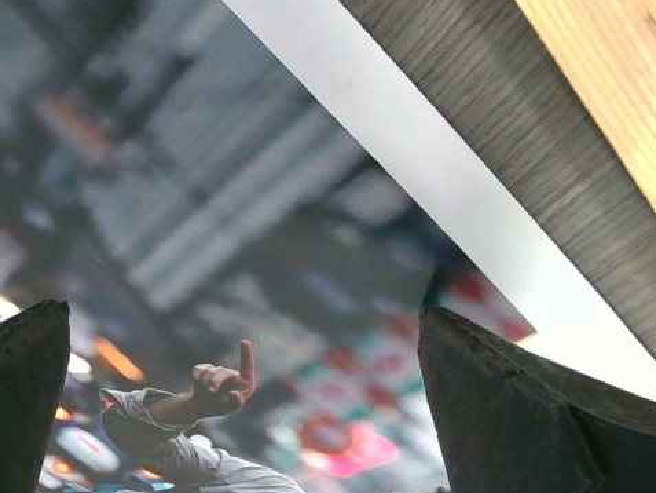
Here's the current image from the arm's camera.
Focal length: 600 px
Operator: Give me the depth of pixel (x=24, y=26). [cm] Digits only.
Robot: 12.6
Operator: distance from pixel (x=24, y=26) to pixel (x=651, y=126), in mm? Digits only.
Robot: 132
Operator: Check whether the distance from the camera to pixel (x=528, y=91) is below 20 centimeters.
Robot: Yep.
